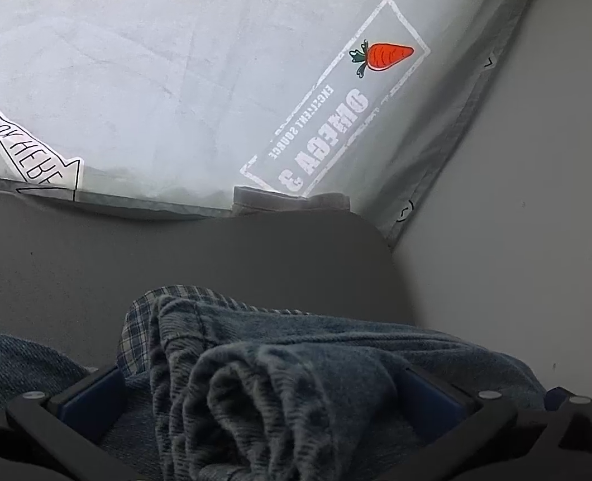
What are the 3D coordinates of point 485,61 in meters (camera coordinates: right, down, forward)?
(0.177, -0.165, 0.326)

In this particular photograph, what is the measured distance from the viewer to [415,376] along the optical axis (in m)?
0.12

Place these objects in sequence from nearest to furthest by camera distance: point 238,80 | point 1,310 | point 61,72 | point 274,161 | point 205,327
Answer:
1. point 205,327
2. point 1,310
3. point 61,72
4. point 238,80
5. point 274,161

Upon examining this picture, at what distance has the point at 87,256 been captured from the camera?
10.62 inches

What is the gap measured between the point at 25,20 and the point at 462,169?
36.6 cm

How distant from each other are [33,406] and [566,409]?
0.418ft

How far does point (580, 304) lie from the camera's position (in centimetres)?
23.9

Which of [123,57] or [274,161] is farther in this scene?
[274,161]

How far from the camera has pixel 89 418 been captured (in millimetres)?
96

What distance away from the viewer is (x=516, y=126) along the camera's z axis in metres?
0.31

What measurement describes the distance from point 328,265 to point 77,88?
23.9cm

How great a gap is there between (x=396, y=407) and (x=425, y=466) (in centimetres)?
6.4

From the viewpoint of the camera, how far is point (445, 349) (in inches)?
5.73

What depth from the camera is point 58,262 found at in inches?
9.86

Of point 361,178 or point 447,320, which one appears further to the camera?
point 361,178

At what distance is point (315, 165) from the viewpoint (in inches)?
15.71

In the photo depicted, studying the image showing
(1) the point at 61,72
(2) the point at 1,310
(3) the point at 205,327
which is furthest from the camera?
(1) the point at 61,72

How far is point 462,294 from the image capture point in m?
0.33

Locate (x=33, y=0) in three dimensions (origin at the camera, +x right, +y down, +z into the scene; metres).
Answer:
(-0.159, -0.156, 0.188)

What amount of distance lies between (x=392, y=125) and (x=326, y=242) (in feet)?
0.45

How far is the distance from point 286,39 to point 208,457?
284mm

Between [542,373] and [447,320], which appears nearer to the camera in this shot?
[542,373]

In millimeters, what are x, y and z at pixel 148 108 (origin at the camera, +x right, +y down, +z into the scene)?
(-107, -100, 281)
